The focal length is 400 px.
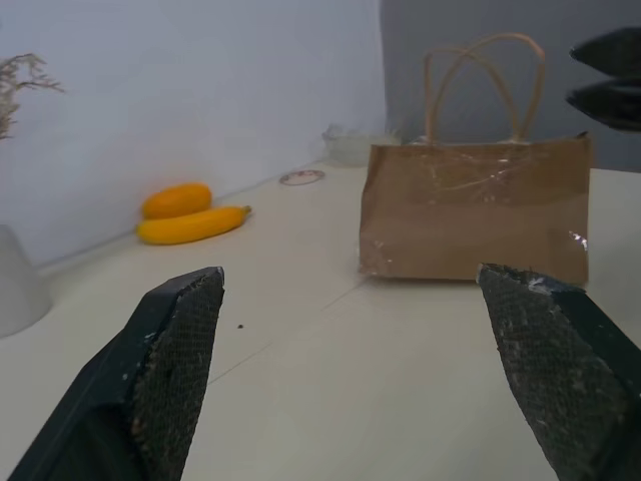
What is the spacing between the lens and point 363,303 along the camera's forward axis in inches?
14.42

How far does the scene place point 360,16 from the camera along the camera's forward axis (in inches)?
36.79

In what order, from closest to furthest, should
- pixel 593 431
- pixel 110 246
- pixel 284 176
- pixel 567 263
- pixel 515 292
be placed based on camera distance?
pixel 593 431
pixel 515 292
pixel 567 263
pixel 110 246
pixel 284 176

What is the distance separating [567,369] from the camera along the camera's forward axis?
0.220ft

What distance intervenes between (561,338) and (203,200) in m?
0.659

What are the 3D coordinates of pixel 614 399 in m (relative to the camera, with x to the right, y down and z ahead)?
(0.044, 0.023, 0.058)

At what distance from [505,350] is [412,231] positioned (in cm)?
28.9

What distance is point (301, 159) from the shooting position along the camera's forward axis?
0.901 meters

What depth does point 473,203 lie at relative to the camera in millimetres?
355

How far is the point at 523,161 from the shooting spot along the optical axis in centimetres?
34.0

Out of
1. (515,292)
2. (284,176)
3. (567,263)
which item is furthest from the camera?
(284,176)

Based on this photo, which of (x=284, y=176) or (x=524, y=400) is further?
(x=284, y=176)

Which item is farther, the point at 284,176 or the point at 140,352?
the point at 284,176

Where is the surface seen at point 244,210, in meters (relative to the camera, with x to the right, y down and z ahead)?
(-0.117, -0.052, 0.627)

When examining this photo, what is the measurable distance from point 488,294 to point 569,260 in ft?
0.951

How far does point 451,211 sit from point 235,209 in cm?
35.5

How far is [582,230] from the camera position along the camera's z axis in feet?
1.084

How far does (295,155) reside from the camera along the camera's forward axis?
2.916 ft

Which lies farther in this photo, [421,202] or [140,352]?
[421,202]

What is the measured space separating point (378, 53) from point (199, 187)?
2.053 feet

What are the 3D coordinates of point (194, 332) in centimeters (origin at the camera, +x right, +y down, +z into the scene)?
(-2.6, 1.8, 8.2)

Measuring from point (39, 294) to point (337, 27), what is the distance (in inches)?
31.10

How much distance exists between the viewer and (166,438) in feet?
0.216
